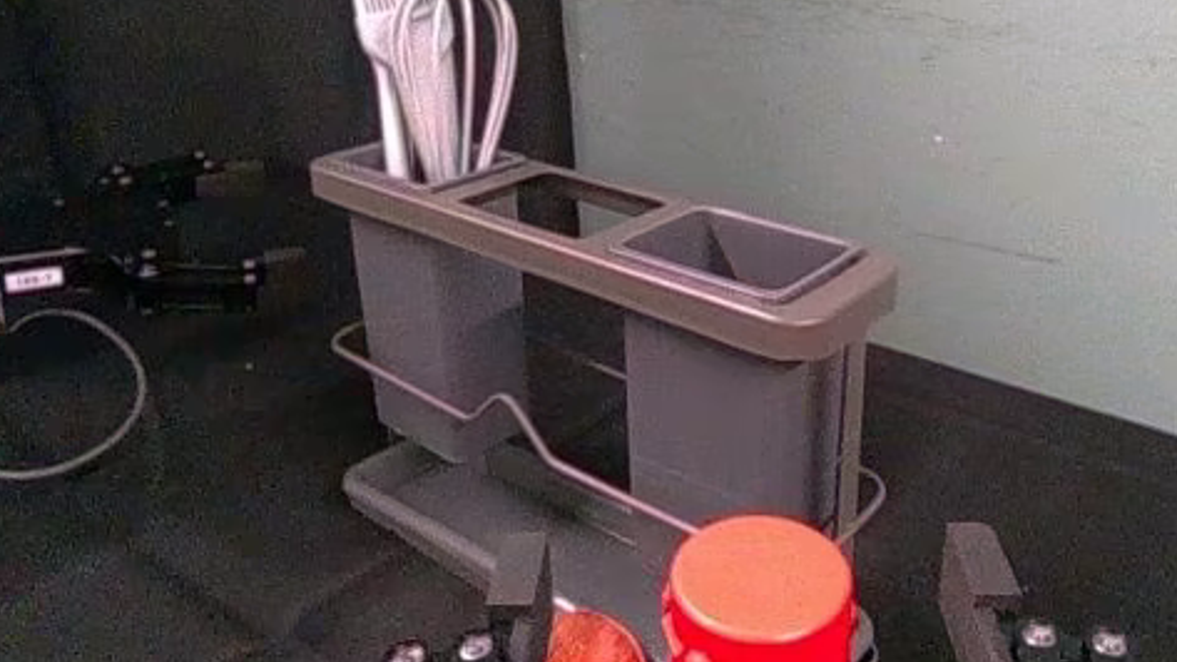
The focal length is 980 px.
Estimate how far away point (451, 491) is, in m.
0.436
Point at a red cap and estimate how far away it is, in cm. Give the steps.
Location: (760, 625)
Edges: (665, 635), (854, 635)
Size in the image = 854 - 665 = 189 px
True size ≈ 2.8 cm
Depth = focal length * true size / size in the image = 980 * 2.8 / 189 = 14.5 cm
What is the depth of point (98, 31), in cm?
82.6
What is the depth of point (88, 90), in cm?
83.1
